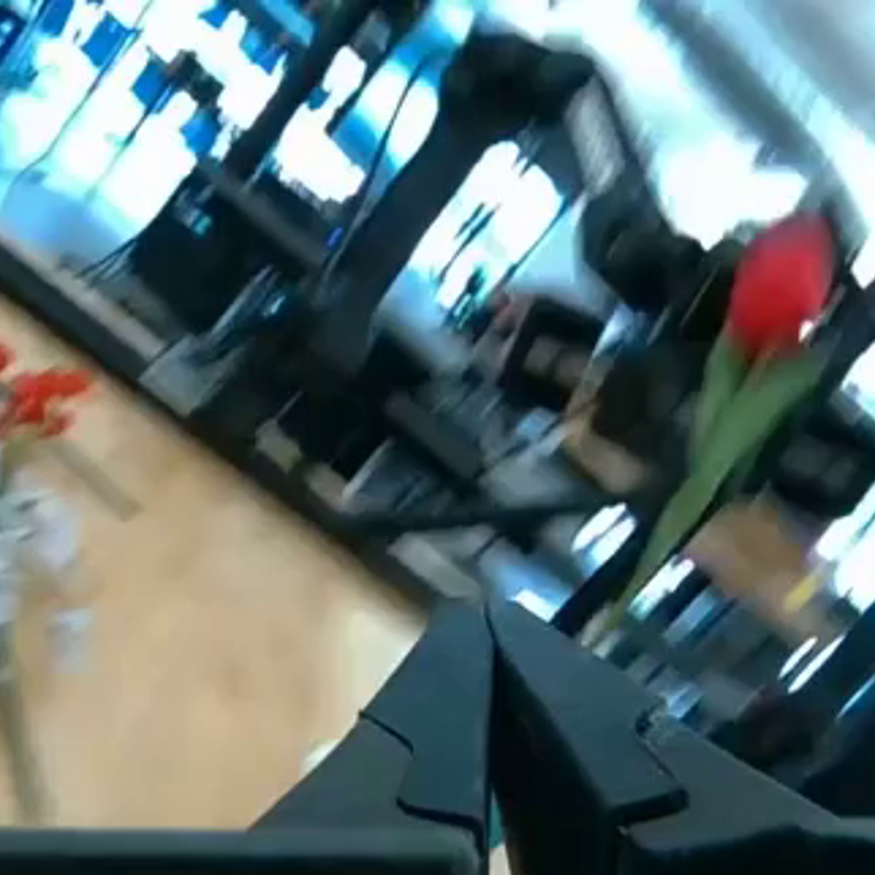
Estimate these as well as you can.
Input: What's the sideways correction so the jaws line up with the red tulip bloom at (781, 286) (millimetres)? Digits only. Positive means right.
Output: 175
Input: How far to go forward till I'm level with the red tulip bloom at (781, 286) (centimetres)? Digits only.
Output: 33.4
